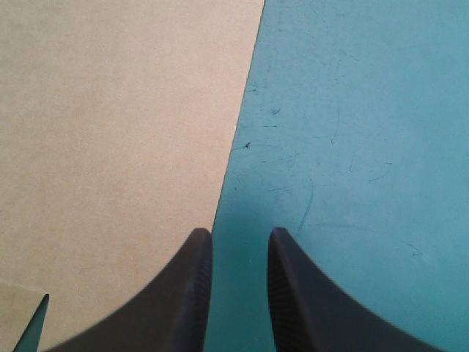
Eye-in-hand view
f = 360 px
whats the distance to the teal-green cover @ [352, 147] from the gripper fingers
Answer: 0.173m
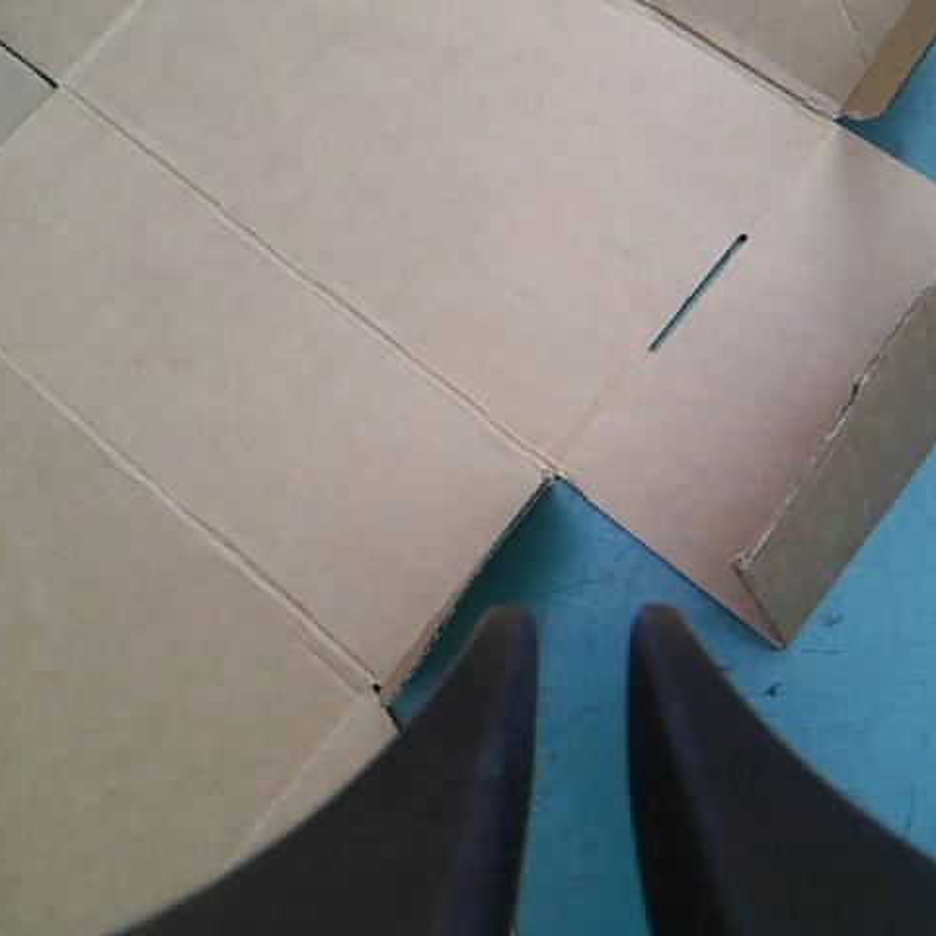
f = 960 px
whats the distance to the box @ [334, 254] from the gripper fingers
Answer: 0.308m
